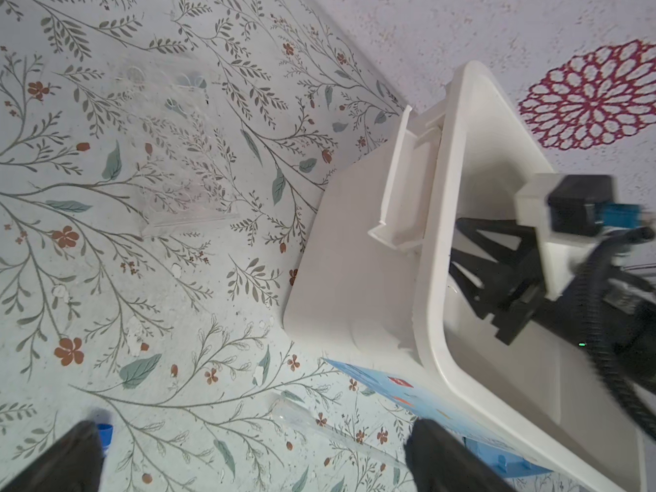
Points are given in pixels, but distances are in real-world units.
The Euclidean distance from point [210, 22] to point [513, 170] measures 32.8 centimeters.
The estimated depth of point [210, 22] from the camera is 32.6 centimeters.
The real-world distance between point [49, 220] and point [14, 203] is approximately 2.3 centimeters.
